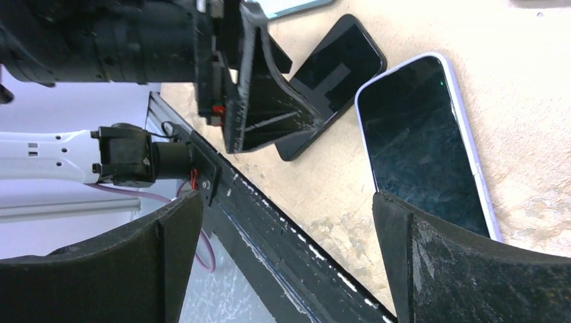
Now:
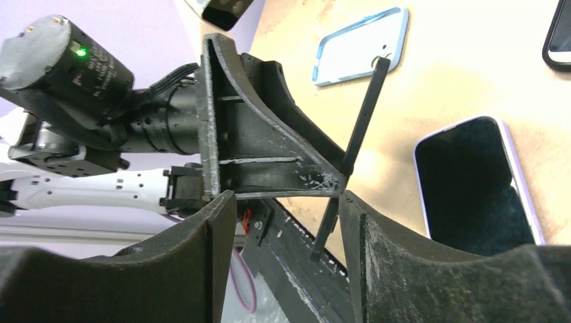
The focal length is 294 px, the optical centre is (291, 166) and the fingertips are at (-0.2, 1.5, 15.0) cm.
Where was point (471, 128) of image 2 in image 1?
[416, 67]
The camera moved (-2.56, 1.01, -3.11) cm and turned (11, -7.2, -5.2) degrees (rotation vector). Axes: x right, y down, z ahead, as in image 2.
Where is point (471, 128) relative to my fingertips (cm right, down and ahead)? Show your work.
Same point in image 1: (416, 67)
Lens distortion: small
With the camera's turn undone = (416, 67) rotated by (-11, 7.2, 5.2) degrees = (462, 136)
Parallax in x = 462 - 471 = -9 px, too small to triangulate
Depth by eye ~ 23.0 cm
Right of the camera ~ 14.3 cm
Down from the camera ~ -3.0 cm
From the fingertips = (right, down, depth) - fingertips = (14.3, -3.0, 23.0) - (-0.2, 1.5, 15.0) = (14.5, -4.5, 8.0) cm
Between the fingers? no
